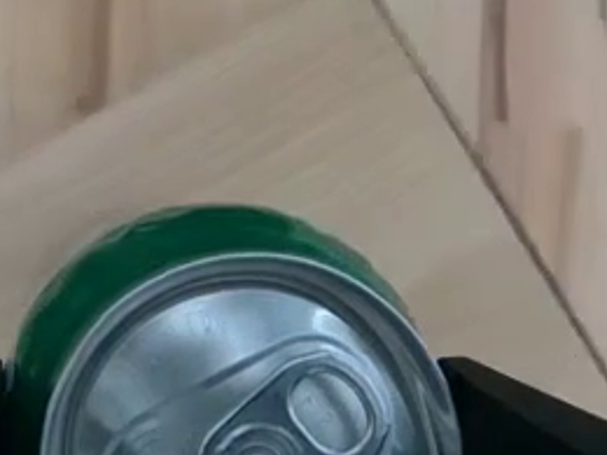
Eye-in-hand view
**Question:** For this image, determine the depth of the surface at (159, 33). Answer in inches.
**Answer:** 10.5

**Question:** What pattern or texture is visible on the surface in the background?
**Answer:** The surface shows a light wood-grain pattern.

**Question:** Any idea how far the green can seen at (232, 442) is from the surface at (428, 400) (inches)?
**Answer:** 1.0

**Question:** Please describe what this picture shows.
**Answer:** The picture shows the top of a green can with a silver lid and pull tab, seen from above against a pale wooden surface, with dark gripper parts at its sides.

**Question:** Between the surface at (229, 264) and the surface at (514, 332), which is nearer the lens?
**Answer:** surface at (229, 264)

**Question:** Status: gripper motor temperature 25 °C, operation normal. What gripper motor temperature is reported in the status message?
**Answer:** 25 °C

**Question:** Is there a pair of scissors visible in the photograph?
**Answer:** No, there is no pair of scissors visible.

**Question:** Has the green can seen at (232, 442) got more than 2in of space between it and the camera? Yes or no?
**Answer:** Yes.

